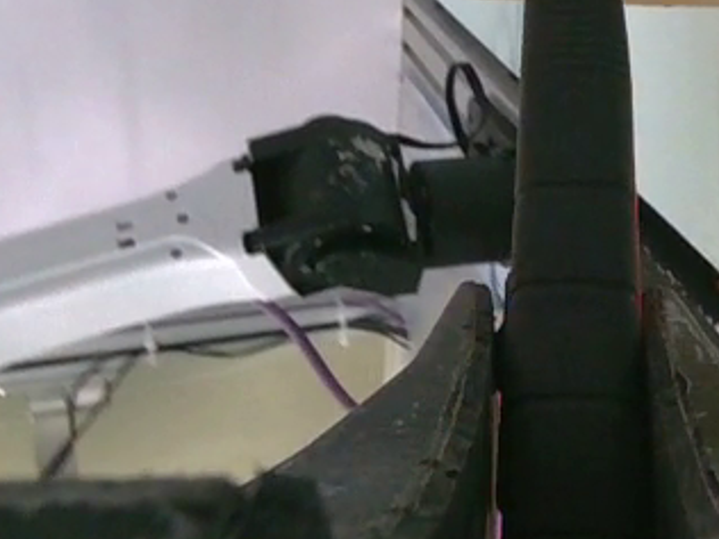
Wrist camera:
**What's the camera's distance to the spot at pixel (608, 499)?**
11.2 centimetres

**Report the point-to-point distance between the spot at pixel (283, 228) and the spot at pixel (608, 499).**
40.1 centimetres

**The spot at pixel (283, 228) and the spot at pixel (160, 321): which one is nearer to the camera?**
the spot at pixel (283, 228)

